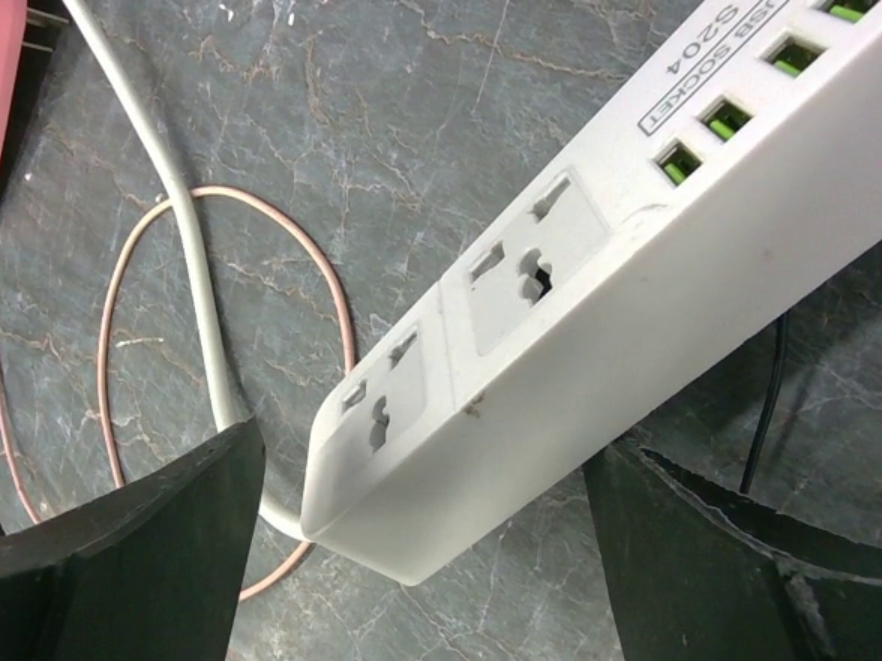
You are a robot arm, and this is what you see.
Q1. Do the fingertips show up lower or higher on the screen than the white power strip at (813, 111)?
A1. lower

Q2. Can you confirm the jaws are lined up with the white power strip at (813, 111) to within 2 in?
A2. no

